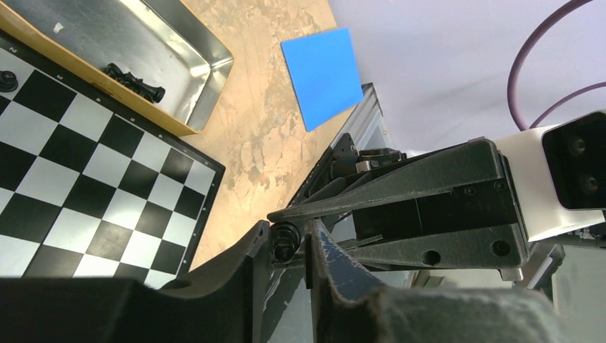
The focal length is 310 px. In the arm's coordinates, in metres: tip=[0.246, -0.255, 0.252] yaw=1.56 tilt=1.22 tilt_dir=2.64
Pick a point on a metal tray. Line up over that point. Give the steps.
Metal tray: at (141, 35)
Where the gripper would land: (107, 222)
Gap right in the image ≈ 0.016 m
Gap up in the image ≈ 0.198 m
Image right, in the arm's axes = (cos(yaw), sin(yaw)) = (cos(1.56), sin(1.56)) = (0.011, 1.000)
Image up, in the arm's axes = (-sin(yaw), cos(yaw)) = (-1.000, 0.011)
Move = gap right × image right + gap up × image up = 0.016 × (0.011, 1.000) + 0.198 × (-1.000, 0.011) = (-0.198, 0.018) m
New position = tip + move = (0.246, -0.255) + (-0.198, 0.018) = (0.048, -0.237) m
Length of the move = √((-0.198)² + 0.018²) = 0.199 m
Lined up already (within 0.02 m)? 0.199 ≥ 0.02, so no
